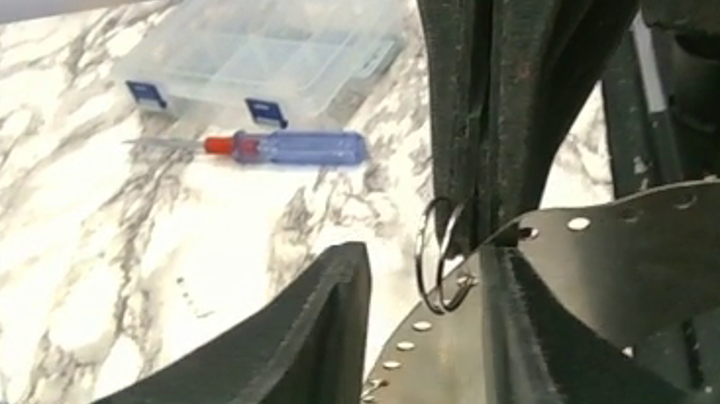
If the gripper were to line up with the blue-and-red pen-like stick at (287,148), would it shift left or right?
That's left.
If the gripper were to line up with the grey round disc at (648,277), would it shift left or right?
That's right.
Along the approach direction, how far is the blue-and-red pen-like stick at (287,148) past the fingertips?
About 27.5cm.
